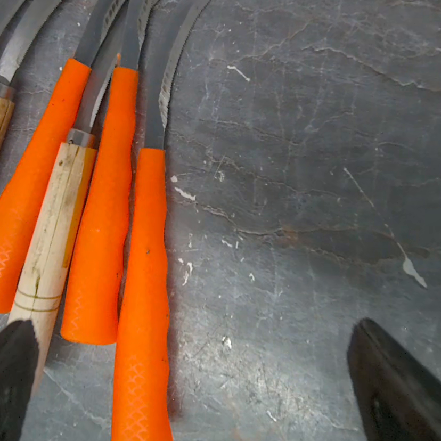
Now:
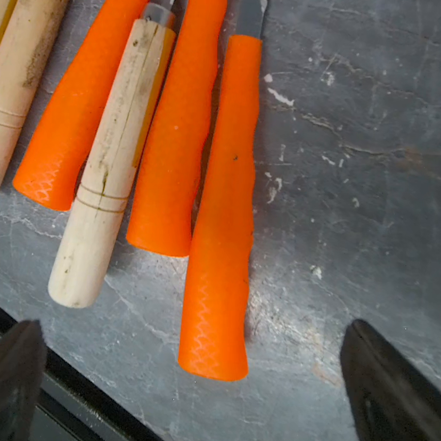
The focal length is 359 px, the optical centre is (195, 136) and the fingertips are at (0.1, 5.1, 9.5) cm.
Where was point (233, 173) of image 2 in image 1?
[148, 265]
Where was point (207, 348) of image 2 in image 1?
[133, 428]
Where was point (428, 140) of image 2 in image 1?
[300, 220]
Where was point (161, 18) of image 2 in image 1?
[82, 141]
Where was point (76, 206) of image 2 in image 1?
[14, 309]
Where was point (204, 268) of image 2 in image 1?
[129, 352]
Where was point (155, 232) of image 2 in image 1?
[85, 324]
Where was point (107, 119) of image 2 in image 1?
[39, 229]
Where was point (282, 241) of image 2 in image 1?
[197, 318]
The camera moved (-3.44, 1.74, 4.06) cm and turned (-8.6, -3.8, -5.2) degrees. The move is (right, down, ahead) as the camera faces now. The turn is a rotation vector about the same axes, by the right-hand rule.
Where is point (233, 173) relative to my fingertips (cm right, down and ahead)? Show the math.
Match in image 1: (148, 265)
Lens distortion: small
With the camera's turn undone = (148, 265) rotated by (8.6, 3.8, 5.2) degrees = (165, 203)
Parallax in x = 165 - 233 = -68 px
Pixels from centre = 165 - 195 = -30 px
Depth = (focal length * move right - pixels from centre * move ahead) / parallax = (359 * (-3.44) - (-30) * 4.06) / (-68) = (-1234.96 - (-121.8)) / (-68) = -1113.16 / (-68) = 16.4 cm
Right of the camera = (x - centre x) * depth / focal length = (233 - 195) * 16.4 / 359 = 1.7 cm
Down from the camera = (y - centre y) * depth / focal length = (173 - 136) * 16.4 / 359 = 1.7 cm
From the fingertips = (right, down, depth) - fingertips = (1.7, 1.7, 16.4) - (0.1, 5.1, 9.5) = (1.6, -3.4, 6.9) cm
Would closing now pinch that exact spot? no
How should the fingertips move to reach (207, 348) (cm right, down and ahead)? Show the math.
Match in image 1: (133, 428)
Lens distortion: small
With the camera's turn undone = (133, 428) rotated by (8.6, 3.8, 5.2) degrees = (141, 340)
Parallax in x = 141 - 207 = -66 px
Pixels from centre = 141 - 195 = -54 px
Depth = (focal length * move right - pixels from centre * move ahead) / parallax = (359 * (-3.44) - (-54) * 4.06) / (-66) = (-1234.96 - (-219.24)) / (-66) = -1015.72 / (-66) = 15.4 cm
Right of the camera: about 0.5 cm
Down from the camera: about 8.6 cm
From the fingertips = (right, down, depth) - fingertips = (0.5, 8.6, 15.4) - (0.1, 5.1, 9.5) = (0.4, 3.5, 5.9) cm
Would closing now pinch that exact spot? no
